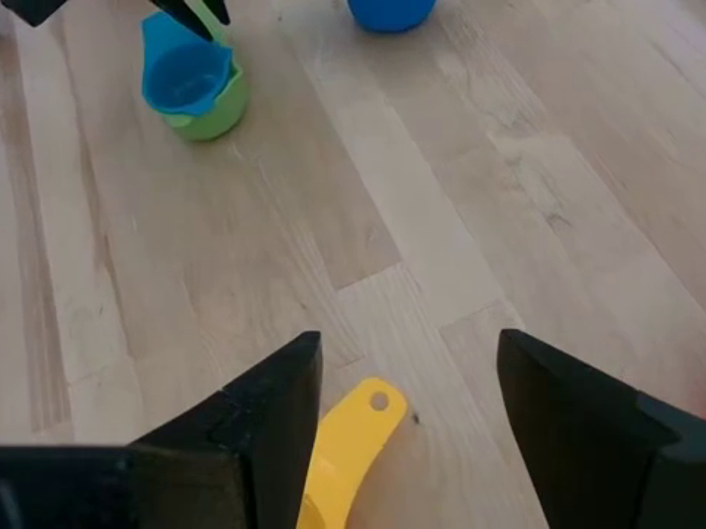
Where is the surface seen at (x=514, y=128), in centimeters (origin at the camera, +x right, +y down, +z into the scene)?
(11.3, -9.5, 33.1)

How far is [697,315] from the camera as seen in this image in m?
0.263

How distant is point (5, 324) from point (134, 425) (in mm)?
132

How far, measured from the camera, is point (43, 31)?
0.457 meters

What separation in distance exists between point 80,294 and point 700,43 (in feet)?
1.558

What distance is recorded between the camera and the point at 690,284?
0.270 metres

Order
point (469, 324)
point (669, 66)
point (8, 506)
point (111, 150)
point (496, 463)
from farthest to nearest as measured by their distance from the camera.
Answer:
1. point (111, 150)
2. point (669, 66)
3. point (469, 324)
4. point (496, 463)
5. point (8, 506)

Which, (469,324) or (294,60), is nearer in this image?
(469,324)

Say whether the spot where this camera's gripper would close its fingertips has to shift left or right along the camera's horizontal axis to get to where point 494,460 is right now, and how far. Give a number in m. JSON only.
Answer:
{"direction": "right", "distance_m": 0.063}

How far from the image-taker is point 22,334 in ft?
1.083

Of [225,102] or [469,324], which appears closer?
[469,324]

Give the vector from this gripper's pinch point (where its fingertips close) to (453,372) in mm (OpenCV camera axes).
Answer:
(45, 43, 165)

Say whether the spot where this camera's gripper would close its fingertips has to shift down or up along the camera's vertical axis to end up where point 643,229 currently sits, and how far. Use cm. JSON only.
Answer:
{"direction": "up", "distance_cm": 4.1}

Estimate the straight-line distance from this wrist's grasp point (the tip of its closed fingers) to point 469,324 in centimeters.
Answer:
18.4

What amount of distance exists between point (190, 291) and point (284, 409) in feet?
0.877

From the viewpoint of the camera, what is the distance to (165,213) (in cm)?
35.0

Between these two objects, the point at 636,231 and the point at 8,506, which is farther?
the point at 636,231

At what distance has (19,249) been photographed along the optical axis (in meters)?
0.359

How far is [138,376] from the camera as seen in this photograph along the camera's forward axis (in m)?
0.304

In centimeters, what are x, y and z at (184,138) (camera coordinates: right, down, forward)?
(-13.2, -9.8, 37.5)

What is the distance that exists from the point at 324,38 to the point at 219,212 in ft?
0.568

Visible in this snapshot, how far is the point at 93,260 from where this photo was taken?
0.344 metres

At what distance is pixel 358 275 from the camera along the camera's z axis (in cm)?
30.7

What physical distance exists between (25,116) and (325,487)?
405 millimetres

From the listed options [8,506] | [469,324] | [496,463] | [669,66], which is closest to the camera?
[8,506]

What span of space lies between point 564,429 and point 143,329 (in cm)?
29.6

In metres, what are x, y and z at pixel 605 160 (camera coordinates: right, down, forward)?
(0.167, -0.068, 0.310)
